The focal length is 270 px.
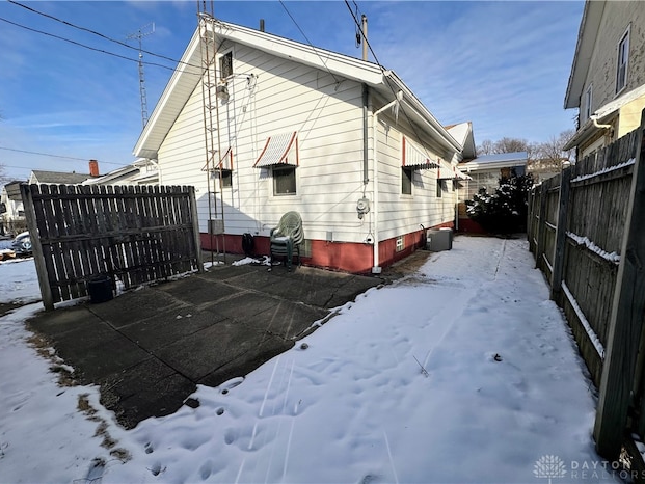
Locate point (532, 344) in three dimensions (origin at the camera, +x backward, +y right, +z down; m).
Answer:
(-2.98, 2.29, 1.12)

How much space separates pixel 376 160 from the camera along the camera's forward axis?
5.75 meters

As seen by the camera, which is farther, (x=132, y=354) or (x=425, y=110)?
(x=425, y=110)

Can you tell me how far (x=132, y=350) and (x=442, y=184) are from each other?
38.9 ft

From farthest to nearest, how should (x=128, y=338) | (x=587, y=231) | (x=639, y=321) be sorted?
1. (x=128, y=338)
2. (x=587, y=231)
3. (x=639, y=321)

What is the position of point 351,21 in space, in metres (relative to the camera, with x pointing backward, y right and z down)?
(-5.49, 0.59, -4.44)

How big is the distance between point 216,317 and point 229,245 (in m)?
5.18

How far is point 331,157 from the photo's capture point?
6140 millimetres

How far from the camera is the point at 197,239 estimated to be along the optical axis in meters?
6.57

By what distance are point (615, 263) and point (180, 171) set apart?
11.0 metres

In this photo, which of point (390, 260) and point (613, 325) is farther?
point (390, 260)

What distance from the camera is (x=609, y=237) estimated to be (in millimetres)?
2169

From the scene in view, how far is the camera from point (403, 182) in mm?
7510

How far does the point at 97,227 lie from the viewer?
16.7 feet

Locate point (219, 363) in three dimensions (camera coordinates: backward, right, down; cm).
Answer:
(-291, -109, 129)

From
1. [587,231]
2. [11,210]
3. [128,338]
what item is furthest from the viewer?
[11,210]

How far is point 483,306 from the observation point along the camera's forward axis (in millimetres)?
4031

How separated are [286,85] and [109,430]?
23.2ft

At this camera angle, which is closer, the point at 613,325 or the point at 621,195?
the point at 613,325

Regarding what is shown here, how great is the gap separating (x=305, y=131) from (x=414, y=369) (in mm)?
5635

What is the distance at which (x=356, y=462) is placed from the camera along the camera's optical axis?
169 centimetres

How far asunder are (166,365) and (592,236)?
4454 mm

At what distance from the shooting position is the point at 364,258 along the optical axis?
6.02 metres
